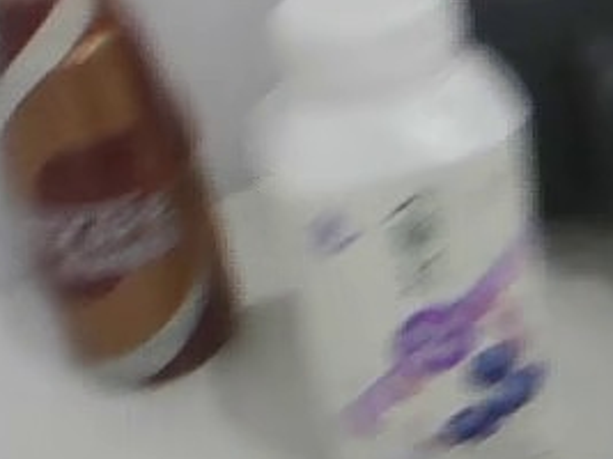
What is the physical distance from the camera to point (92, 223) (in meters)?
0.309

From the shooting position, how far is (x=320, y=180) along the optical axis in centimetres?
23.9

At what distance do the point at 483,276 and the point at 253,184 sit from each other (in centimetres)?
19.3

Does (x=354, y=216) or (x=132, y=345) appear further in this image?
(x=132, y=345)

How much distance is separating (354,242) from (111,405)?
12.6 cm

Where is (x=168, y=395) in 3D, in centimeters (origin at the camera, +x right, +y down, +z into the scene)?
(-4.1, 5.0, 33.4)

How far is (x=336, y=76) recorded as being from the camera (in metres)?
0.237

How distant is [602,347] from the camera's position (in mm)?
316

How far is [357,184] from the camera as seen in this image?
0.237 meters

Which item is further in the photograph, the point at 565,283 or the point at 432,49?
the point at 565,283

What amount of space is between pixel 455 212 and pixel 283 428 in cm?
10.0

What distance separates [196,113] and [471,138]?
192 millimetres

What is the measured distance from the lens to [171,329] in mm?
328

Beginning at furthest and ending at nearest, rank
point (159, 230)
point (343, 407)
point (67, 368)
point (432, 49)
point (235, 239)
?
point (235, 239) > point (67, 368) > point (159, 230) > point (343, 407) > point (432, 49)

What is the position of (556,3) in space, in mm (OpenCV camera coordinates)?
(71, -64, 322)

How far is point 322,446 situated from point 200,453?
3.5 centimetres

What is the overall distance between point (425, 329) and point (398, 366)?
0.012 meters

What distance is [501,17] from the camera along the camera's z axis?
1.077 ft

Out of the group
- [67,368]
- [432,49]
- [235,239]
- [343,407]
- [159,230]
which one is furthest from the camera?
[235,239]

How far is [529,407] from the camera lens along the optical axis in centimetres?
27.7

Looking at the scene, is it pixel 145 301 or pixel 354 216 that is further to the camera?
pixel 145 301

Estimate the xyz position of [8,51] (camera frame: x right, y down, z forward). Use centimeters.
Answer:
(-7.8, -4.6, 29.6)

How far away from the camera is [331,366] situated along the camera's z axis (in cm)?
26.3
